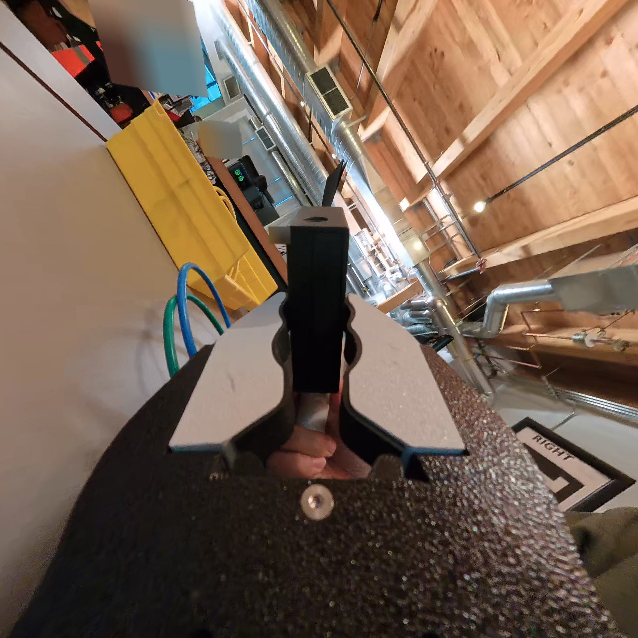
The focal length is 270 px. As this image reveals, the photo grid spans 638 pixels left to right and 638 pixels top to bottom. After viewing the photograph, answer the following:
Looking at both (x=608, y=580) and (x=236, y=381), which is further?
(x=608, y=580)

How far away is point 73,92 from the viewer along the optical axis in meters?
0.413

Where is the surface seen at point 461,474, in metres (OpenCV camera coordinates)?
(0.030, 0.033, 0.057)

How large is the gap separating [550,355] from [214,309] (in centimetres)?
423.0

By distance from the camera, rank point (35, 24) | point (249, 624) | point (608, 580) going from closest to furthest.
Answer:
point (249, 624) < point (608, 580) < point (35, 24)

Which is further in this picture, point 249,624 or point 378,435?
point 378,435

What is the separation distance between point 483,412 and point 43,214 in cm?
26.9

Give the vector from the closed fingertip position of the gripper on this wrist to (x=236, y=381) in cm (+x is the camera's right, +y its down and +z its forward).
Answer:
(-2.4, 2.9, -6.5)

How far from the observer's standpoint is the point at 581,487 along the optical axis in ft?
1.887

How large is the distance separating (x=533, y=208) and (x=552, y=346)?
150.4 centimetres

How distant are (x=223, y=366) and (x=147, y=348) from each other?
0.150 metres

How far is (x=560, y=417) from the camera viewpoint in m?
2.999

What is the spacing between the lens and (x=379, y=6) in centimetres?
295.5

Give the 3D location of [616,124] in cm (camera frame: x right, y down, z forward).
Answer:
(208.0, -136.1, 187.3)

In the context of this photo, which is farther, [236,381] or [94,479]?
[236,381]

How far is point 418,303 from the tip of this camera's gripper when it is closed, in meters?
4.174

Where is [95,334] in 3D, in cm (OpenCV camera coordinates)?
(-13.2, 0.9, 15.8)

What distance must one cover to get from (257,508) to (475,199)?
13.506ft

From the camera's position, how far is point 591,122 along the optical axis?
6.617 feet

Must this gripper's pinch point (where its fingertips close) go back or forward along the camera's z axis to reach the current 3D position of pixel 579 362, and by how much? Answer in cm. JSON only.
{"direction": "forward", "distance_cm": 300.8}

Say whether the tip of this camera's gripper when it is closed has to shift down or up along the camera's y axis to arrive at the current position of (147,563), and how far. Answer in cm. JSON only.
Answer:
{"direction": "down", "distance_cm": 4.9}

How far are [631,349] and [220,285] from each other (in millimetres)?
3470

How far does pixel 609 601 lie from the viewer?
21.4cm

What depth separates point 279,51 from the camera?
376.0 cm

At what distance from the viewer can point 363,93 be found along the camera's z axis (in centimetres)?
399.9

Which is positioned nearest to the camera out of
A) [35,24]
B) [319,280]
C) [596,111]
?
[319,280]

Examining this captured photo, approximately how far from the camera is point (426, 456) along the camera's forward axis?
0.061m
